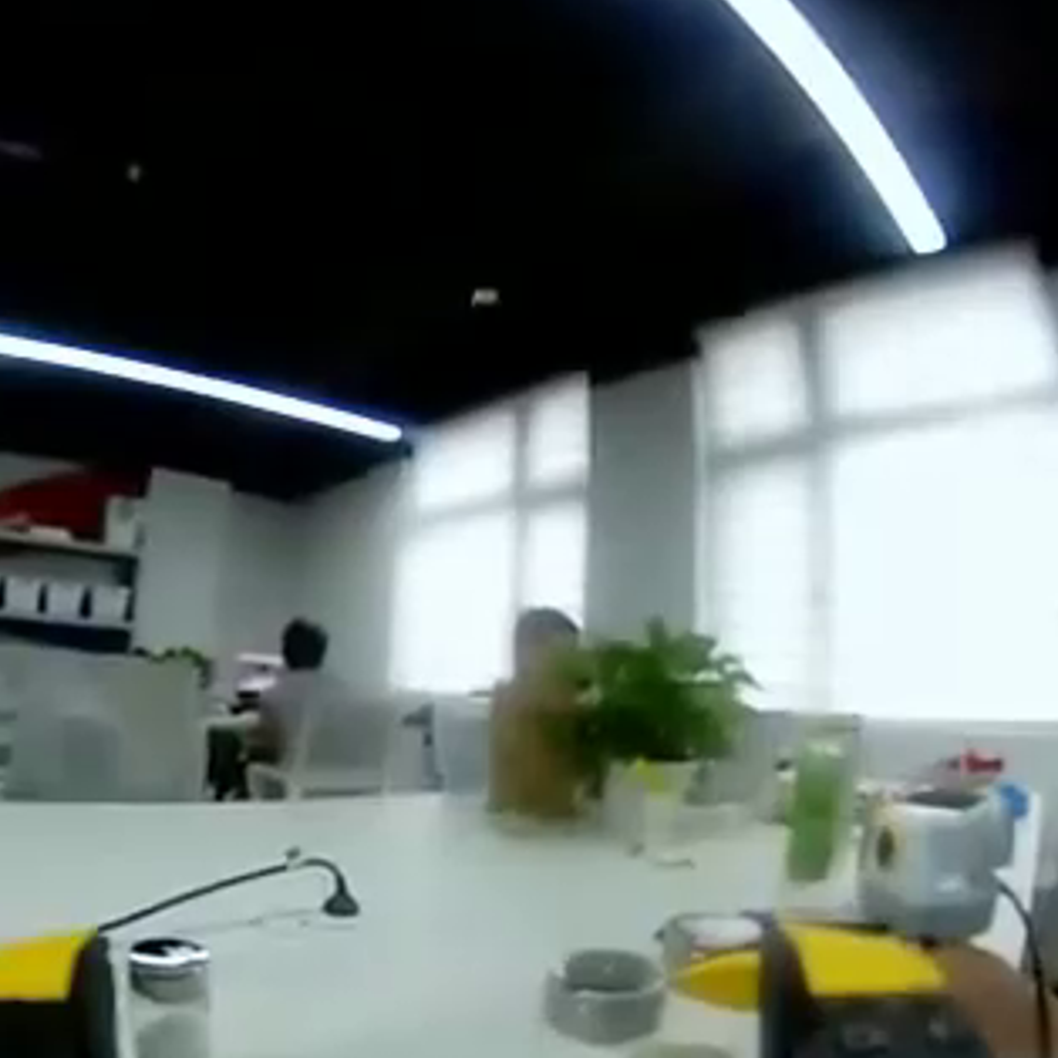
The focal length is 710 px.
Q: If a plate must go to the left of both the seasoning bottle located at (x=170, y=968) and the potted plant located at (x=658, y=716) in the image, which one must it go beside, the potted plant or the seasoning bottle located at (x=170, y=968)?
A: the seasoning bottle
Q: Tap the potted plant on its side farthest from the seasoning bottle located at (x=170, y=968). Does it scoot left or right as the camera sees it?
A: left
Q: Would it be correct to say the seasoning bottle located at (x=170, y=968) sits farther from the lens than the potted plant?
A: no
Q: Does the seasoning bottle located at (x=170, y=968) fail to be farther from the camera than the potted plant?
A: yes
